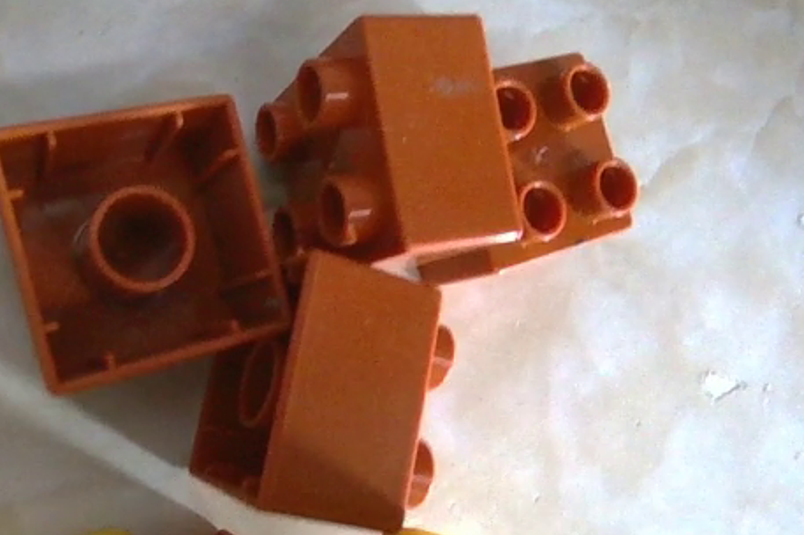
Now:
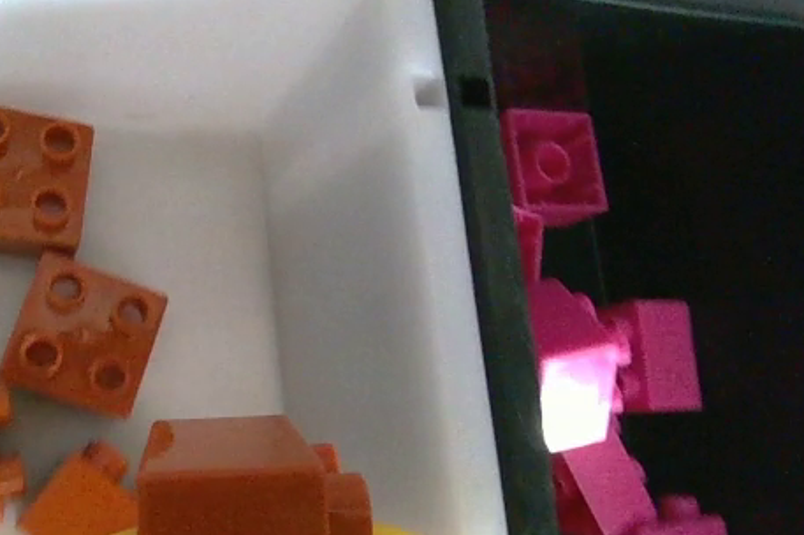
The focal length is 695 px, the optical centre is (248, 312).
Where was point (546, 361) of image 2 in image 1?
out of view
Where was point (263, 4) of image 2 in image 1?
out of view
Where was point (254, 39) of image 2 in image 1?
out of view
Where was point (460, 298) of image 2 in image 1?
out of view
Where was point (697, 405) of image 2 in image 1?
out of view
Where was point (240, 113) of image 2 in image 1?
out of view
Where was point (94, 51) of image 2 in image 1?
out of view
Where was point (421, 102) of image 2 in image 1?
out of view
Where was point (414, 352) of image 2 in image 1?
out of view
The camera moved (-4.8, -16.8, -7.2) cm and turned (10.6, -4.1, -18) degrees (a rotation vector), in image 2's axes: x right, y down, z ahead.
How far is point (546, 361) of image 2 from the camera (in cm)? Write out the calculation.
Same point in image 1: out of view, so can't triangulate
Depth by eye ≈ 16.3 cm
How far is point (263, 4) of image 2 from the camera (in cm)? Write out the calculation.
Same point in image 1: out of view, so can't triangulate
Depth by eye ≈ 14.1 cm
